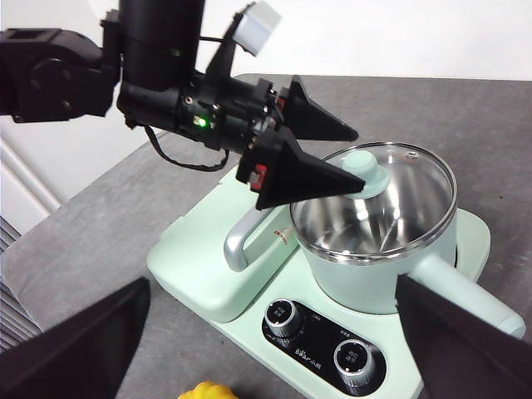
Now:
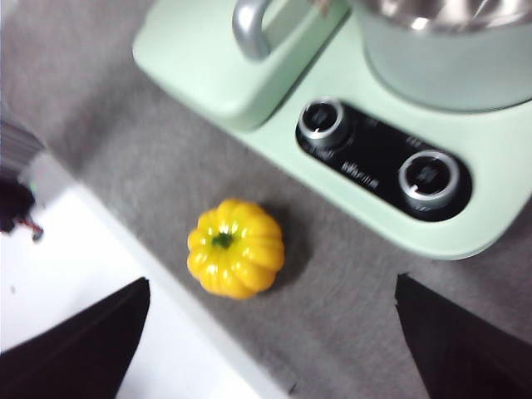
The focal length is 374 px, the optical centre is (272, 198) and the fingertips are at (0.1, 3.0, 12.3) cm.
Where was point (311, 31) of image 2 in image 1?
[275, 253]
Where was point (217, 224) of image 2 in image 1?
out of view
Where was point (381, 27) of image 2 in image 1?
[316, 256]
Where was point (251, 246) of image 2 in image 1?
out of view
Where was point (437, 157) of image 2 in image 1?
[356, 343]
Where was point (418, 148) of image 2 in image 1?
[347, 338]
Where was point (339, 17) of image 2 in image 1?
[294, 246]
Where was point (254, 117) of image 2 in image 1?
[232, 311]
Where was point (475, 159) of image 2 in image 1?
[385, 347]
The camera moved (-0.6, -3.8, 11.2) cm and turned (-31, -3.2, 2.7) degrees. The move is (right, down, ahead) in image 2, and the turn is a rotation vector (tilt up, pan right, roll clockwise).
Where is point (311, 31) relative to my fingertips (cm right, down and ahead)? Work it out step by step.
Same point in image 1: (275, 253)
Lens distortion: small
With the camera's turn undone = (275, 253) rotated by (31, 3.2, -2.7) degrees = (295, 41)
Shift in x = 295 - 311 = -16 px
Pixels from centre = 295 - 272 = 23 px
Depth = (focal length * move right - pixels from centre * move ahead) / shift = (374 * (-0.6) - 23 * 11.2) / (-16) = (-224.4 - 257.6) / (-16) = -482 / (-16) = 30.1 cm
Right of the camera = (x - centre x) * depth / focal length = (311 - 272) * 30.1 / 374 = 3.1 cm
Down from the camera = (y - centre y) * depth / focal length = (31 - 198) * 30.1 / 374 = -13.4 cm
Offset = (right, down, depth) - fingertips = (3.1, -13.4, 30.1) - (0.1, 3.0, 12.3) = (3.0, -16.4, 17.8) cm
Between the fingers? no
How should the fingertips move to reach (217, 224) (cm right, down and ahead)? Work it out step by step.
Same point in image 1: out of view, so can't triangulate
Depth by eye ~ 30.5 cm
Right of the camera = (x - centre x) * depth / focal length = (217 - 272) * 30.5 / 374 = -4.5 cm
Down from the camera = (y - centre y) * depth / focal length = (224 - 198) * 30.5 / 374 = 2.1 cm
Offset = (right, down, depth) - fingertips = (-4.5, 2.1, 30.5) - (0.1, 3.0, 12.3) = (-4.6, -0.9, 18.2) cm
Between the fingers? no
